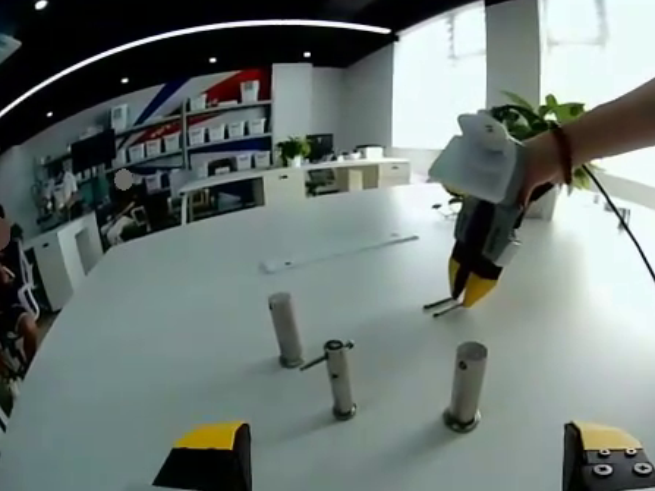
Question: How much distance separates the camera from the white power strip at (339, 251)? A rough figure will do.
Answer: Looks like 0.5 m.

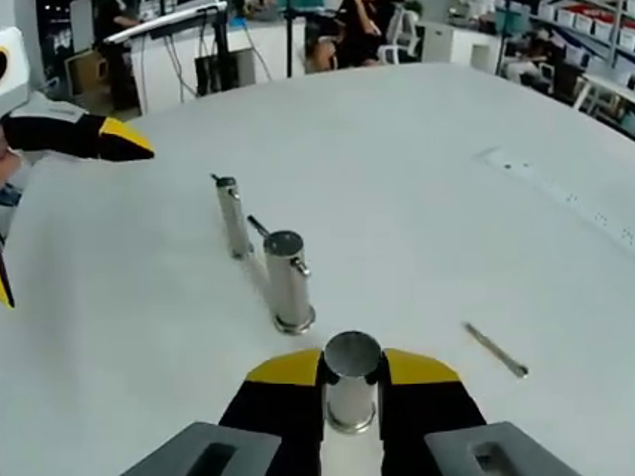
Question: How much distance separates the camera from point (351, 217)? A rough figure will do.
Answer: Looks like 0.3 m.

